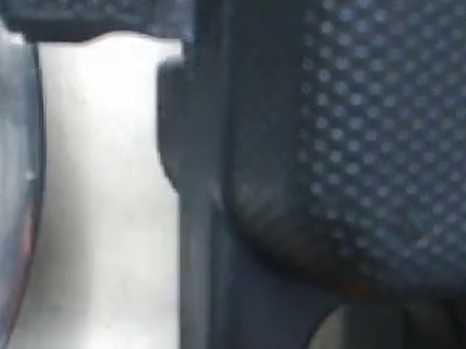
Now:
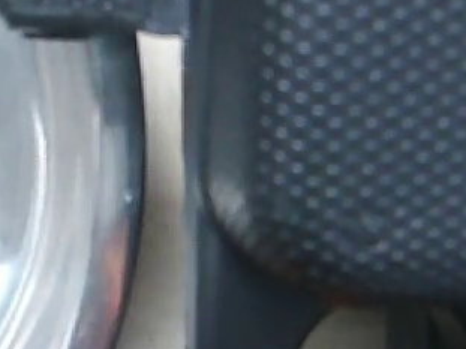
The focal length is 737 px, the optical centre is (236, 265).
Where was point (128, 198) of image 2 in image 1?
[29, 176]
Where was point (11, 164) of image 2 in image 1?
out of view
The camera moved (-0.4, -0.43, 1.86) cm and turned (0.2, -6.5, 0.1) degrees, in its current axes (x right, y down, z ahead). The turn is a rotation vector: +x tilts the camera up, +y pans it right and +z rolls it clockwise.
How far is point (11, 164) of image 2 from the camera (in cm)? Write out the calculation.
In image 1: out of view, so can't triangulate
Estimated depth ≈ 15.6 cm
